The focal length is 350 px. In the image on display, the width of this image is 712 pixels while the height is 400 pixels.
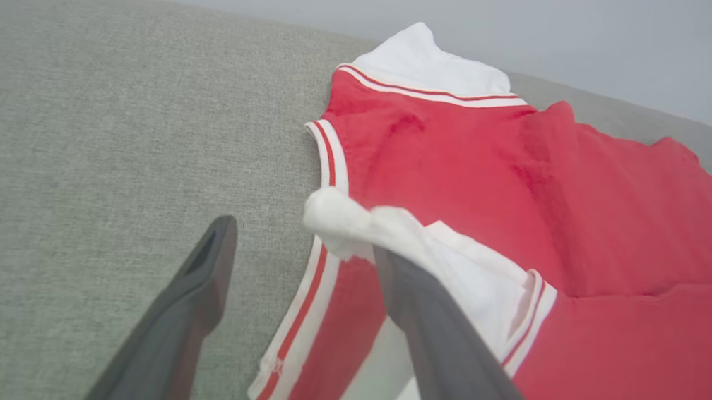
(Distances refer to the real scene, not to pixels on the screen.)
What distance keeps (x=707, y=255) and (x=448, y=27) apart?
1.270 ft

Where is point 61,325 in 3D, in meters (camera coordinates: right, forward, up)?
(-0.117, 0.125, -0.050)

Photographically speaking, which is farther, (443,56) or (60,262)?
(443,56)

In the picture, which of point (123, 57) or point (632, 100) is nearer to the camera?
point (123, 57)

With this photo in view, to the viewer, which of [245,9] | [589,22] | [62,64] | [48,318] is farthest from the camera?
[589,22]

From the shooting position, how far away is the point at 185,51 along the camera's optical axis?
0.243m

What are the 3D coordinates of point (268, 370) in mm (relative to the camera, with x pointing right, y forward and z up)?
(-36, 140, -70)

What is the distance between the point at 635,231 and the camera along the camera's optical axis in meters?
0.266

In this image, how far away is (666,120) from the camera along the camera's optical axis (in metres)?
0.451

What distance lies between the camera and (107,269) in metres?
0.141

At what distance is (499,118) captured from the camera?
289 mm

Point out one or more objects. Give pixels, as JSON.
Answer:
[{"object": "white sleeve", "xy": [357, 228]}]

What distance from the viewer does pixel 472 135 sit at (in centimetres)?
27.0

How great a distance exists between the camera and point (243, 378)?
13.8cm

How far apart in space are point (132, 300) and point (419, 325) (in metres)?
0.127

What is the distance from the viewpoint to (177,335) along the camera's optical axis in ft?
0.207

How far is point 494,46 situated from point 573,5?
11.0cm

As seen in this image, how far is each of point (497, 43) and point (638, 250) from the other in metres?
0.383
